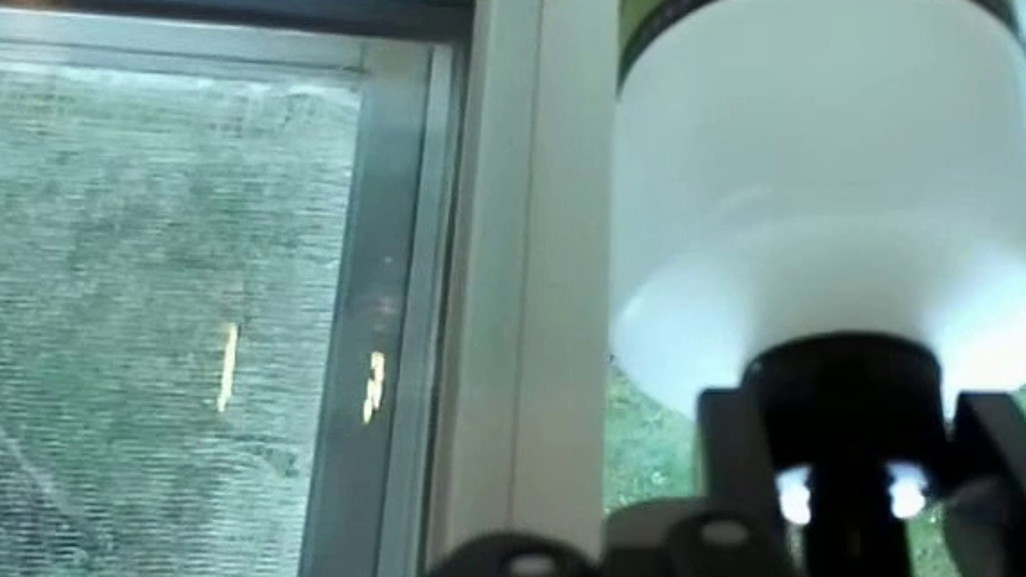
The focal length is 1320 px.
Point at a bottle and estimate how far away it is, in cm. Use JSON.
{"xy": [827, 198], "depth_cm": 15.6}
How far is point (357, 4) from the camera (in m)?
0.324
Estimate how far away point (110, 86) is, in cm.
35.6
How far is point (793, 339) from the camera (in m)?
0.164
